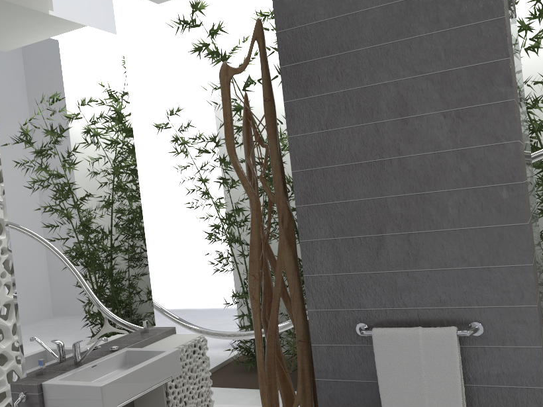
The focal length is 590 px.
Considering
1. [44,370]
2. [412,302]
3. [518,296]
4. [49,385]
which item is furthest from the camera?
[44,370]

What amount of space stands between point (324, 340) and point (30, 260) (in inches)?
68.0

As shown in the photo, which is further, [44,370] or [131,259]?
[131,259]

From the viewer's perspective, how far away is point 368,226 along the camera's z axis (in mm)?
2126

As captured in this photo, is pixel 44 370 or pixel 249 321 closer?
pixel 44 370

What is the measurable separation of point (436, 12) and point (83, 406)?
233cm

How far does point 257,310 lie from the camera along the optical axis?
2415mm

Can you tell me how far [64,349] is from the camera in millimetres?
3236

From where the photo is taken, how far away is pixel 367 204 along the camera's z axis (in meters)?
2.12

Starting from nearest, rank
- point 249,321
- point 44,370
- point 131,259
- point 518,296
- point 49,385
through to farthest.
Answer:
point 518,296
point 49,385
point 44,370
point 131,259
point 249,321

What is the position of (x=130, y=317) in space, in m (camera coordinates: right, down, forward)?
(-0.91, 0.73, 3.76)

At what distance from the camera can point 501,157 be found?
192 cm

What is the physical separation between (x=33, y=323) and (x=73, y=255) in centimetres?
47

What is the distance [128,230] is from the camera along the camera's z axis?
3.82 meters

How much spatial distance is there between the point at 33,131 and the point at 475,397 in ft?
8.38

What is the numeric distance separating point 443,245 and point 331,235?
40 cm

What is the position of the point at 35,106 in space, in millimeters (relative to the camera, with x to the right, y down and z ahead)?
(-1305, -534, 3225)

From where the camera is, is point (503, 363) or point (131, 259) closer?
point (503, 363)

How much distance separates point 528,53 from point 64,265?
4635 millimetres

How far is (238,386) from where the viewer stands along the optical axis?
592 cm

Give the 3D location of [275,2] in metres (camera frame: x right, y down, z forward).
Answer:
(0.02, -0.76, 2.23)

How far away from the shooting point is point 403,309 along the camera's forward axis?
2.09 m

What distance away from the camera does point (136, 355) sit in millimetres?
3401
